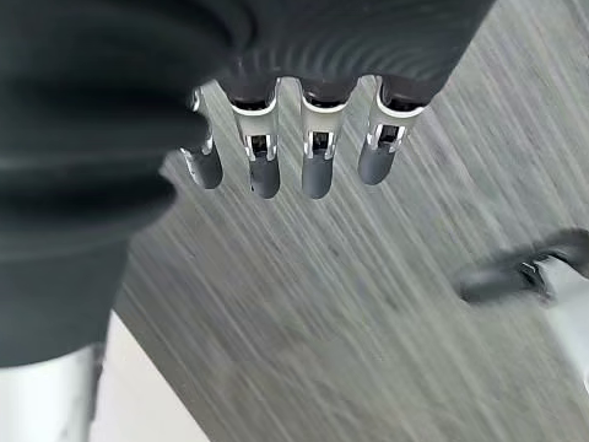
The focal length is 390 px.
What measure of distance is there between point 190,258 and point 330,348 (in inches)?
14.74

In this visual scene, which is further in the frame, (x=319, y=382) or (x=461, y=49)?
(x=319, y=382)

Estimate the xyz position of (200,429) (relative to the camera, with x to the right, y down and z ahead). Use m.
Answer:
(-0.274, 0.607, 1.086)

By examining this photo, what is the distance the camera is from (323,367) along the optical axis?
33.61 inches

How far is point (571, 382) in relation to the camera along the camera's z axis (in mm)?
689

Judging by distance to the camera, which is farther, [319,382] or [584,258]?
[319,382]

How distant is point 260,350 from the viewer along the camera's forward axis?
899 millimetres

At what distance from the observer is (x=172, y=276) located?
0.916 m

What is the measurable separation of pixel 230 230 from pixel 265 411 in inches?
19.55

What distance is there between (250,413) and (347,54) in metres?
1.059

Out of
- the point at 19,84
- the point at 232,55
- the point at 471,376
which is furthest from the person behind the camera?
the point at 471,376

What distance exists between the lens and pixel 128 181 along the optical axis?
0.205 feet

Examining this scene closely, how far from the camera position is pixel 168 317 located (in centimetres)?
97.0

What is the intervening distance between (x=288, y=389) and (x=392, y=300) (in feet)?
1.195

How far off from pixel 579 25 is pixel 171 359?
1070 mm

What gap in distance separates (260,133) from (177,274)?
821 mm

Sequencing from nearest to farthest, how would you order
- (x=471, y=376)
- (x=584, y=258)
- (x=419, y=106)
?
(x=419, y=106) → (x=584, y=258) → (x=471, y=376)

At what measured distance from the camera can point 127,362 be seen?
101.1cm

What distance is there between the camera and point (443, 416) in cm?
79.2

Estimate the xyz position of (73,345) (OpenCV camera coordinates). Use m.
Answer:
(-0.038, 0.021, 0.064)

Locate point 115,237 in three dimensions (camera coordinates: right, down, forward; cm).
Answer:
(-3.0, 0.3, 6.3)

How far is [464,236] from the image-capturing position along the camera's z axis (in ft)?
2.193

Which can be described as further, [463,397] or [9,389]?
[463,397]
